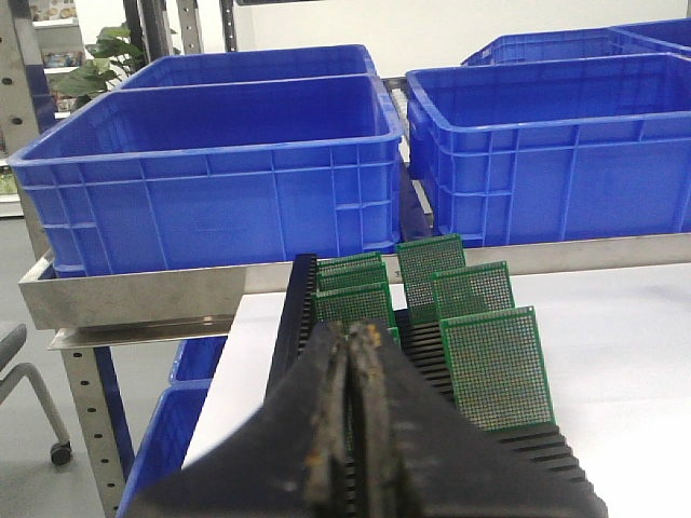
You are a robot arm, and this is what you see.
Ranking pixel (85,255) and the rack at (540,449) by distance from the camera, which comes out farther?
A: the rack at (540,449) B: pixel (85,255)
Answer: B
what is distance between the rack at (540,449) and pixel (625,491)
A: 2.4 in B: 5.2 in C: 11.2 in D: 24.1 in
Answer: A
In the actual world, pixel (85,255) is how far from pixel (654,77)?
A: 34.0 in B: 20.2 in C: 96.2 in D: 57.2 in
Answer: A
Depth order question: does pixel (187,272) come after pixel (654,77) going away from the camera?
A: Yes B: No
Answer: B
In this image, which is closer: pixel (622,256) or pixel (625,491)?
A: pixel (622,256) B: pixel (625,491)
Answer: B
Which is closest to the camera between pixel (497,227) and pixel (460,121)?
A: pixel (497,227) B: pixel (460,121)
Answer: A
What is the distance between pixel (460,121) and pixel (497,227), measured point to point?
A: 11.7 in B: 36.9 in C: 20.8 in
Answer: A
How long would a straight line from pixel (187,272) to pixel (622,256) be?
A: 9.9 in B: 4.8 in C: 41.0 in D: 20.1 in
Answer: D
